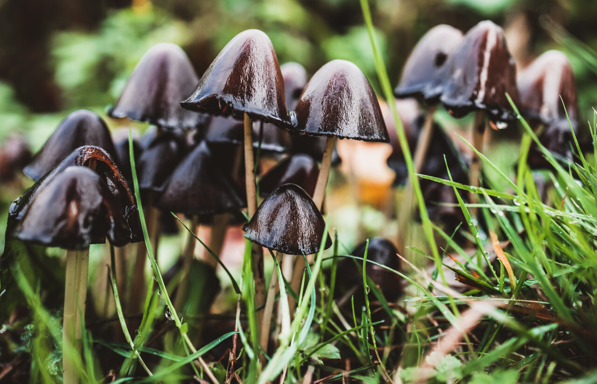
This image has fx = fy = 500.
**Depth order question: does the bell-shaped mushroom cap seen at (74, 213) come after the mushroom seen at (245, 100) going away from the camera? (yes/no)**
no

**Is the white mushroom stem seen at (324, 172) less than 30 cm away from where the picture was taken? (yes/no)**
yes

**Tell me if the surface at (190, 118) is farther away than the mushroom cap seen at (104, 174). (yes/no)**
yes

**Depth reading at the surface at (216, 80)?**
13.3 cm

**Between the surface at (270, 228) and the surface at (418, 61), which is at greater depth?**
the surface at (418, 61)

